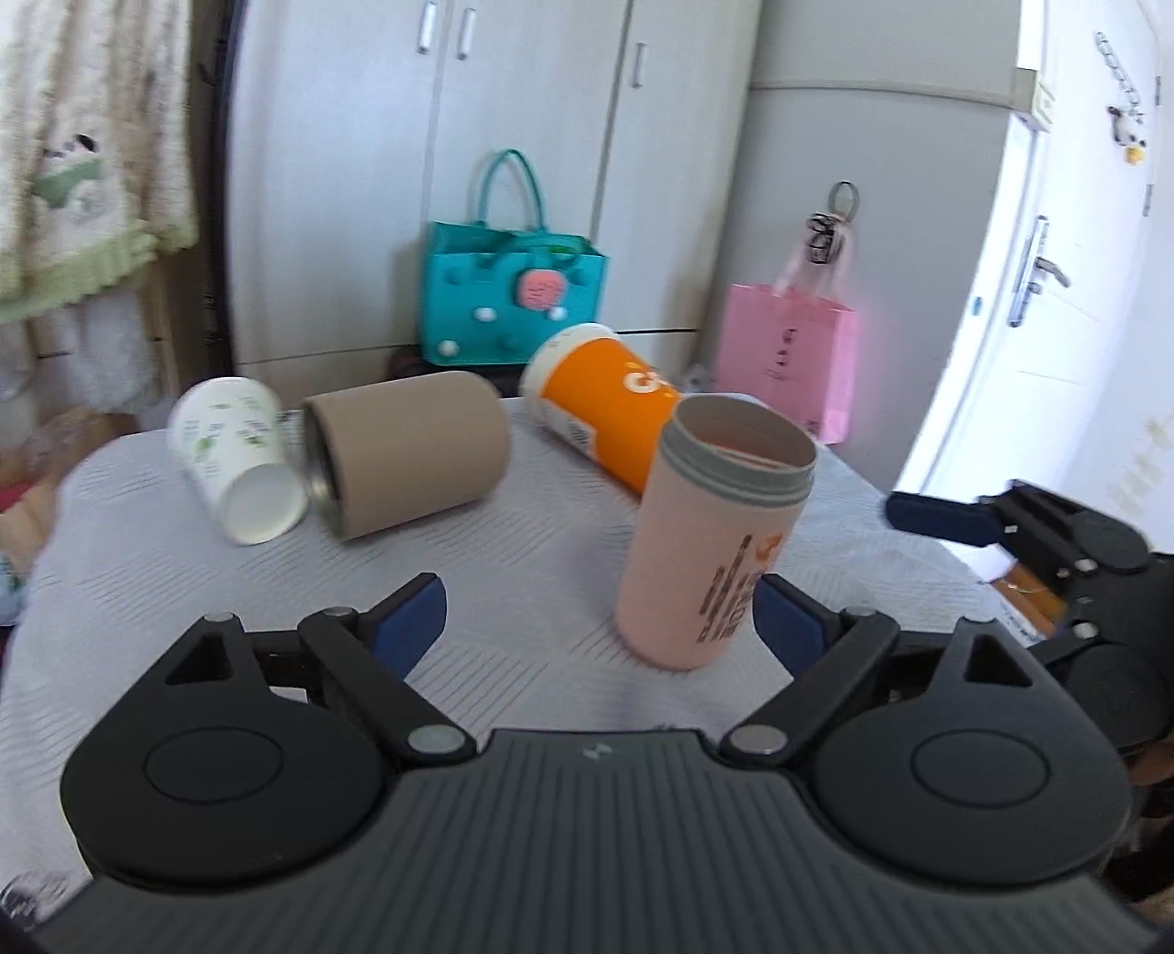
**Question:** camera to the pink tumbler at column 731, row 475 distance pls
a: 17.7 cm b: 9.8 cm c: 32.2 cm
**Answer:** a

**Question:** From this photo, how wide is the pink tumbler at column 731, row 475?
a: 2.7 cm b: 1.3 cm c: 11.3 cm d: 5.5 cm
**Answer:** d

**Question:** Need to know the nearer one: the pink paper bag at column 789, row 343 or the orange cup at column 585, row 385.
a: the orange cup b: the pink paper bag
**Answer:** a

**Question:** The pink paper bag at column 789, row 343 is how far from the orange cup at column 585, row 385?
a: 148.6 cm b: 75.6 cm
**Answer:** b

